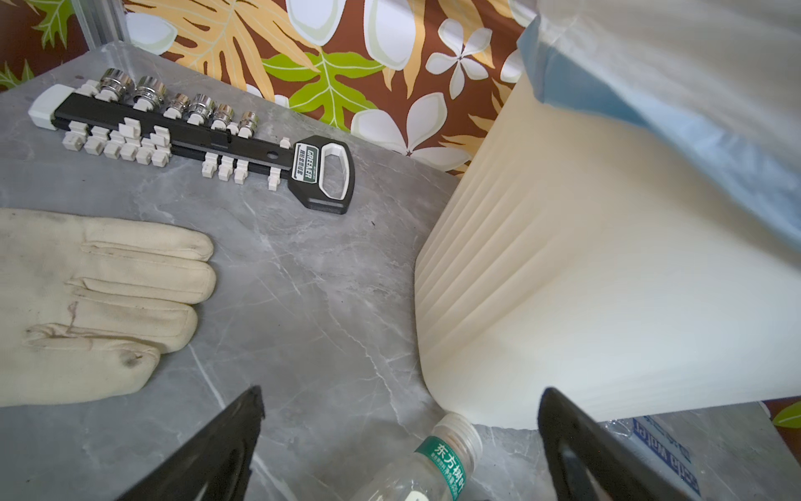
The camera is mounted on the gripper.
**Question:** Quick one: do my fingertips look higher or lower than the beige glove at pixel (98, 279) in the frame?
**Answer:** lower

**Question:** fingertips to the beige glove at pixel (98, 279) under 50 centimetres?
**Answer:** yes

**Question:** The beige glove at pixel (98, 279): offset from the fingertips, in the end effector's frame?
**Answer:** 22.6 centimetres to the left; 2.8 centimetres down; 12.2 centimetres forward

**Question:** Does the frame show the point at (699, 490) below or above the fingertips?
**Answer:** below

